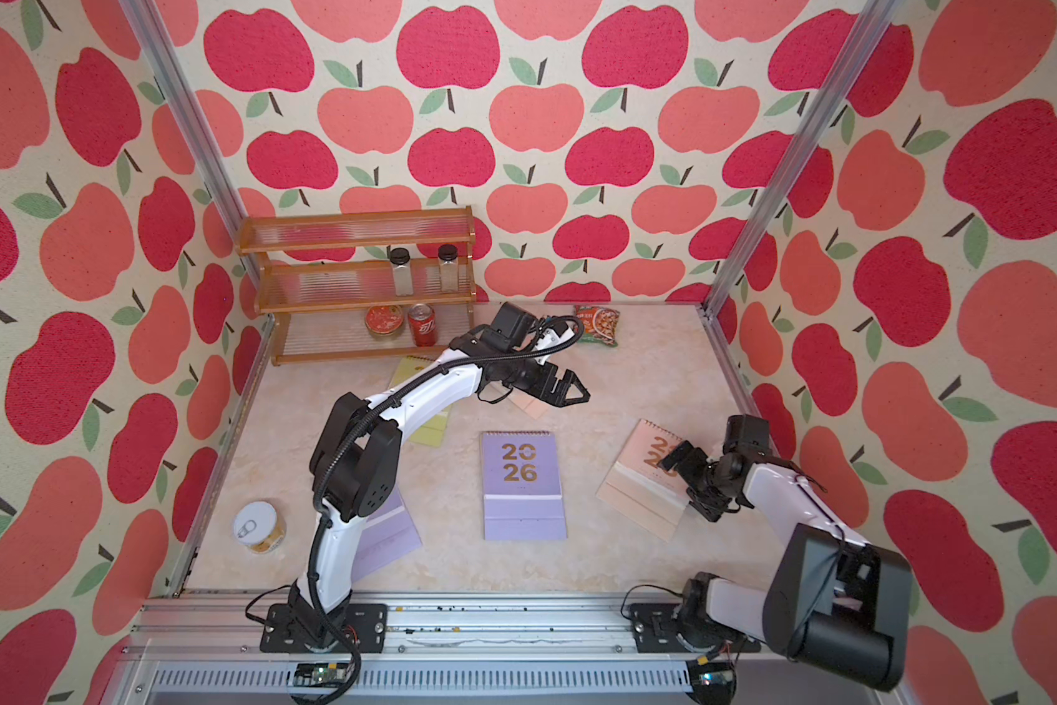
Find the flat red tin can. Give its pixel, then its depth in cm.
(384, 321), 112.8 cm
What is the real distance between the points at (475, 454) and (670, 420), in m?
0.439
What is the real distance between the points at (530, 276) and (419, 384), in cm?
68.9
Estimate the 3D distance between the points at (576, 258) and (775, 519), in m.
0.761
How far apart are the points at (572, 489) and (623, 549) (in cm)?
13.5
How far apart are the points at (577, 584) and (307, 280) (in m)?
0.919
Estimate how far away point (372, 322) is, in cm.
113.0
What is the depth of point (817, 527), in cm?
46.6
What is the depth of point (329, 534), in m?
0.575
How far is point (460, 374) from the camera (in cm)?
63.3
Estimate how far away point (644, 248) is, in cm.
114.2
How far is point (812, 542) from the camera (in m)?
0.440
